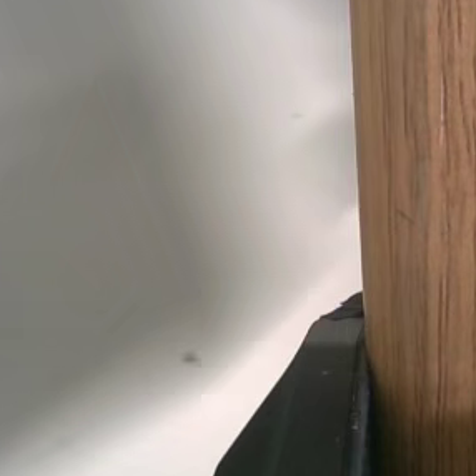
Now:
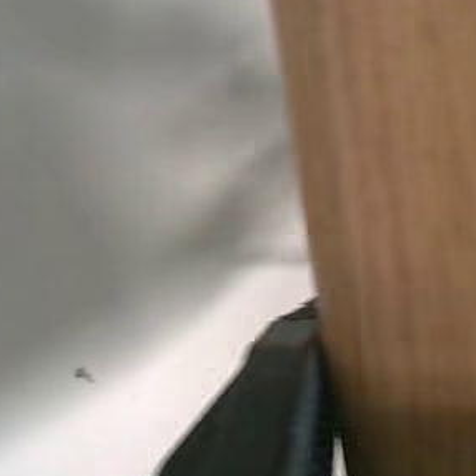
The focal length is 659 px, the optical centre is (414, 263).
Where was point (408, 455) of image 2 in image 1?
on the gripper
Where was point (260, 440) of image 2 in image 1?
on the gripper
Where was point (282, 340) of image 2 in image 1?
on the gripper
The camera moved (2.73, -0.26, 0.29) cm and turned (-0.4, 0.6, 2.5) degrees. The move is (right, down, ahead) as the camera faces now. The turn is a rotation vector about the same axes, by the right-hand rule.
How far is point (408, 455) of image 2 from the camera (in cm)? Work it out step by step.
Same point in image 1: it moves with the camera, so can't triangulate
Depth by eye: about 8.1 cm
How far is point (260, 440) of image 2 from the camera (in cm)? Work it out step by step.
Same point in image 1: it moves with the camera, so can't triangulate
Depth by eye: about 6.9 cm
